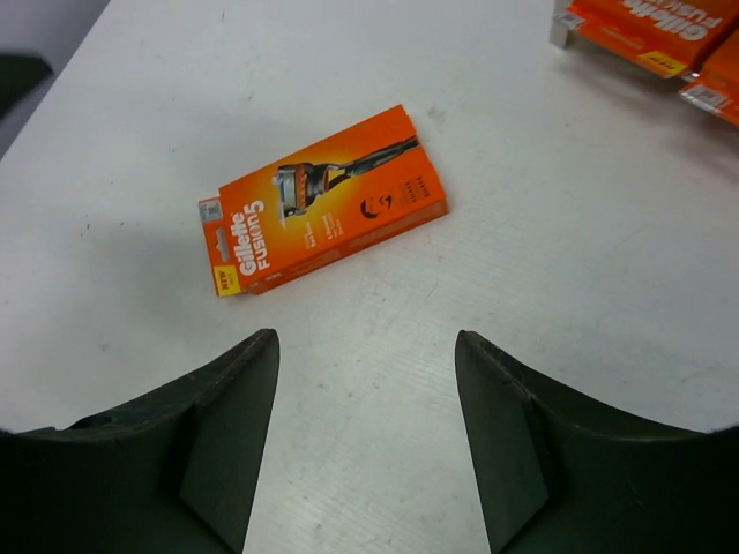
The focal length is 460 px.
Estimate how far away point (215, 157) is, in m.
0.443
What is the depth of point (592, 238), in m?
0.322
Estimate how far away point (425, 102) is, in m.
0.400
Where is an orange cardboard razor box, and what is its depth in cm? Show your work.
Location: (360, 187)
Edges: (208, 252), (427, 157)
Size in pixels = √((427 - 208)² + (252 - 157)²) = 239 px
Real size ≈ 19.7 cm
Distance = focal length · real size / size in pixels = 460 · 19.7 / 239 = 37.9 cm
